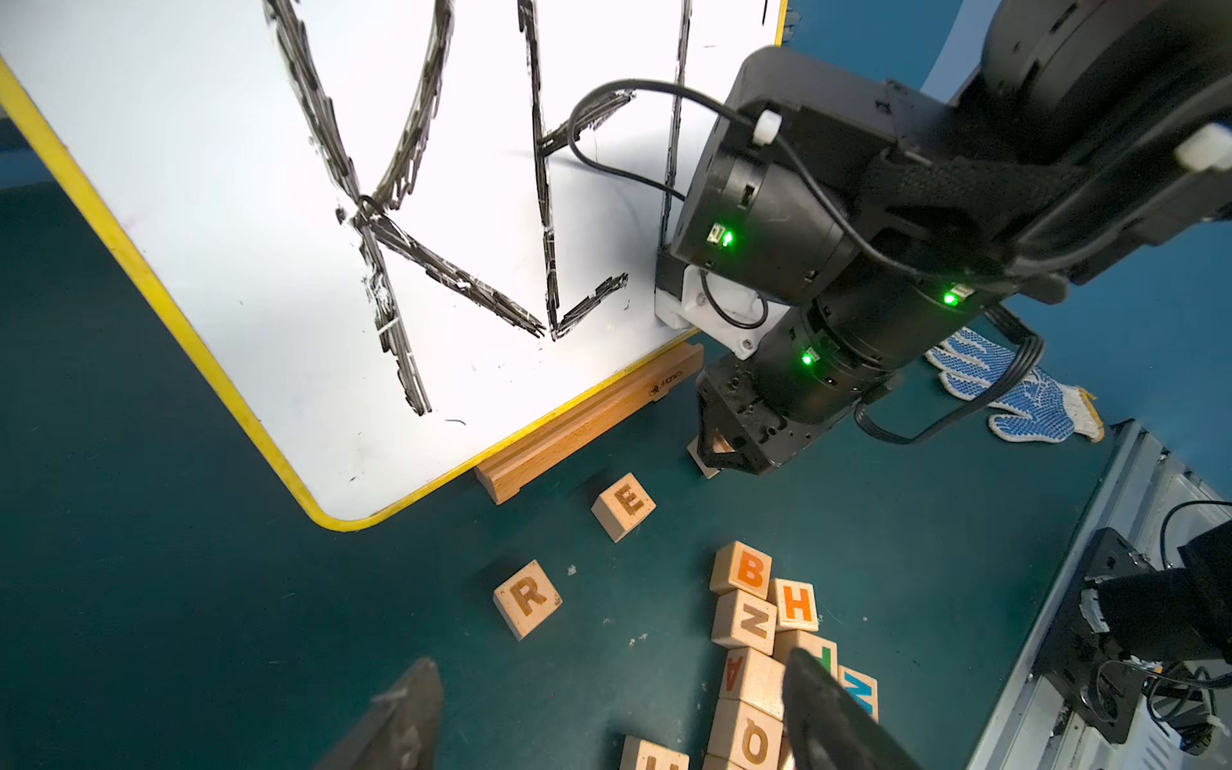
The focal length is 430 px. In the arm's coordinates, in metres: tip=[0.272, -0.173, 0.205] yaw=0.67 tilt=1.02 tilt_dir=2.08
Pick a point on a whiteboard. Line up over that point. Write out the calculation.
Whiteboard: pixel (156, 84)
Where the gripper would land: (530, 669)
Error right in the image ≈ -0.133 m
Error up in the image ≈ 0.131 m
Image right, in the arm's axes = (cos(yaw), sin(yaw)) = (cos(0.67), sin(0.67)) = (0.784, 0.621)
Image up, in the arm's axes = (-sin(yaw), cos(yaw)) = (-0.621, 0.784)
Move = error right × image right + error up × image up = -0.133 × (0.784, 0.621) + 0.131 × (-0.621, 0.784) = (-0.186, 0.020) m
Goal = tip + move = (0.272, -0.173) + (-0.186, 0.020) = (0.086, -0.153) m
Length of the move = √((-0.186)² + 0.020²) = 0.187 m
Lined up before moving (within 0.02 m)? 0.187 ≥ 0.02, so no
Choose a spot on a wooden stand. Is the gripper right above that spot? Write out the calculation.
Wooden stand: pixel (523, 461)
Where the gripper would land: (530, 669)
Error right in the image ≈ -0.017 m
Error up in the image ≈ 0.101 m
Image right, in the arm's axes = (cos(yaw), sin(yaw)) = (cos(0.67), sin(0.67)) = (0.784, 0.621)
Image up, in the arm's axes = (-sin(yaw), cos(yaw)) = (-0.621, 0.784)
Move = error right × image right + error up × image up = -0.017 × (0.784, 0.621) + 0.101 × (-0.621, 0.784) = (-0.076, 0.069) m
Goal = tip + move = (0.272, -0.173) + (-0.076, 0.069) = (0.196, -0.104) m
Length of the move = √((-0.076)² + 0.069²) = 0.103 m
Lined up (within 0.02 m)? 0.103 ≥ 0.02, so no
